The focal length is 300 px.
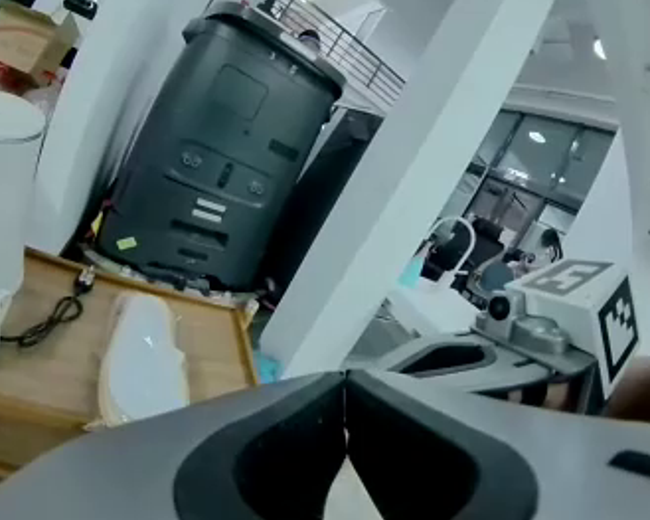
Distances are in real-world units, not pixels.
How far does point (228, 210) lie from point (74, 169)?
0.488 meters

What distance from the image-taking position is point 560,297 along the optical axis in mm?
158

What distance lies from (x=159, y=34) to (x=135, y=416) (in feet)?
3.821

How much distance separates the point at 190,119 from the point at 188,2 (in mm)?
679

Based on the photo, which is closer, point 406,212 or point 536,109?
point 406,212

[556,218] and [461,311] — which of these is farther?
[556,218]

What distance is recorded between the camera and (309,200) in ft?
4.422

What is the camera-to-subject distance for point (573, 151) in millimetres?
4543

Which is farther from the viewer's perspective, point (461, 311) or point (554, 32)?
point (554, 32)

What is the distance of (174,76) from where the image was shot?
773mm

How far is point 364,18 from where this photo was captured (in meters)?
4.851

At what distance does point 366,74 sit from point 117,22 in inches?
240.11

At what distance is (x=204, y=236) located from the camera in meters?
1.010

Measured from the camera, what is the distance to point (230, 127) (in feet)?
2.803

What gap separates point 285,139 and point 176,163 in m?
0.361

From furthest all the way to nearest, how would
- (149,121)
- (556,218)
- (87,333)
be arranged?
(556,218) → (149,121) → (87,333)

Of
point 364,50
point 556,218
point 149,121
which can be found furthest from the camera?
point 364,50

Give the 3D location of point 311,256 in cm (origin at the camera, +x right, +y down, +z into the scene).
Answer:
(-4.9, -1.4, 104.1)

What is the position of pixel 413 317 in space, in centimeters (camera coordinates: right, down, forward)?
(27.6, 18.3, 90.4)

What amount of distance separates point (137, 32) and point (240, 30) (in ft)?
0.964

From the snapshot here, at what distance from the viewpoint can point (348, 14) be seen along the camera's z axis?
15.801ft

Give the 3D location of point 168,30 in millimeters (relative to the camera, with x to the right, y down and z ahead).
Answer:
(-640, -894, 918)

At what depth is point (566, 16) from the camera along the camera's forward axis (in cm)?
303.0
